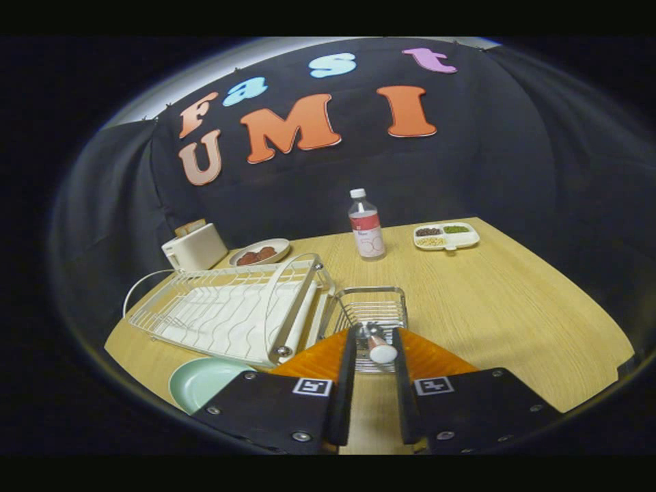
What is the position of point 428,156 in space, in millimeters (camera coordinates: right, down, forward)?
(300, -328, 595)

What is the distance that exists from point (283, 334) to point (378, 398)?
5.58 inches

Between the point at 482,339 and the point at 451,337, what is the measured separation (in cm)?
4.5

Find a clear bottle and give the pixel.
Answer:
(365, 225)

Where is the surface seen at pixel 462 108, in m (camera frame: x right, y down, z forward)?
(0.400, -0.524, 0.492)

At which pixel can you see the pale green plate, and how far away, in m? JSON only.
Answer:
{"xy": [207, 383], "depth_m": 0.233}

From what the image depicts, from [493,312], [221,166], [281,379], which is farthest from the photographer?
[221,166]

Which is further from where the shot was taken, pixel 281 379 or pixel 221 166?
pixel 221 166

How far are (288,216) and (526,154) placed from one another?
0.880 m

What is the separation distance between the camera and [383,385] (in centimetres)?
21.4

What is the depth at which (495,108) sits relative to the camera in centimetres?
43.6

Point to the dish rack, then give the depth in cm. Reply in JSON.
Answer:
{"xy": [231, 311], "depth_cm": 40.0}

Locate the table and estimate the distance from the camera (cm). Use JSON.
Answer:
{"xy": [512, 322], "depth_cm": 21.6}

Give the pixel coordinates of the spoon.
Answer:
[376, 344]

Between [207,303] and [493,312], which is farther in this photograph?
[207,303]

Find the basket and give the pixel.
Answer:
(372, 311)

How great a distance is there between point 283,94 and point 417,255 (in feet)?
2.453

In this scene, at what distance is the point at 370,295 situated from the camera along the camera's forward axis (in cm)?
37.4

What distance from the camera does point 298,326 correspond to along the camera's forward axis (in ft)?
1.055

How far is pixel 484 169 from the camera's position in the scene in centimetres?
55.0

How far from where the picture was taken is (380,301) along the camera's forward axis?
0.351 meters

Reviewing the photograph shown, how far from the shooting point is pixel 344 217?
73.2cm

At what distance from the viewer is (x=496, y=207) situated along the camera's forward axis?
1.931 ft
